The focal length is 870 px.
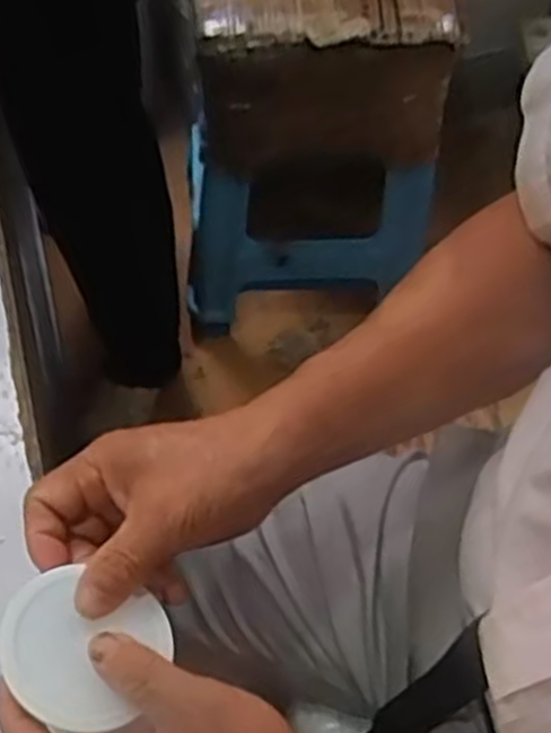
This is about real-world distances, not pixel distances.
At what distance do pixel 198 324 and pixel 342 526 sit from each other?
91.4 cm

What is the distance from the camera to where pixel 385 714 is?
1.487ft

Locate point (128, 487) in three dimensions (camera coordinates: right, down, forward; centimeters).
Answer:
(-6.4, 5.3, 36.9)

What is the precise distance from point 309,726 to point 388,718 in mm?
141

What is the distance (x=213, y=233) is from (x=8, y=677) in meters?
1.02

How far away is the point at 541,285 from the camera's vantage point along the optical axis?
1.443ft

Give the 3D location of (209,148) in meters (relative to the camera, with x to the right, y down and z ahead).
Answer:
(-0.090, -0.279, 1.176)

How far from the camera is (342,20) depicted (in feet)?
3.43

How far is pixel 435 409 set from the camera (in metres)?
0.44

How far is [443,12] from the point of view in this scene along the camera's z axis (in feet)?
3.46

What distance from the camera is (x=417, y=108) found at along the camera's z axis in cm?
114.4

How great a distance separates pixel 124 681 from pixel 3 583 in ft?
0.43

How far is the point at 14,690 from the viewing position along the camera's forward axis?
1.092ft

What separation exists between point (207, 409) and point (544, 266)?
984 millimetres

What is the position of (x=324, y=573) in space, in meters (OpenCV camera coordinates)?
(0.031, 0.132, 0.548)

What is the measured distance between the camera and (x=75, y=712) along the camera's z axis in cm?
33.0

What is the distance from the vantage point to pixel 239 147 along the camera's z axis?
1170 millimetres
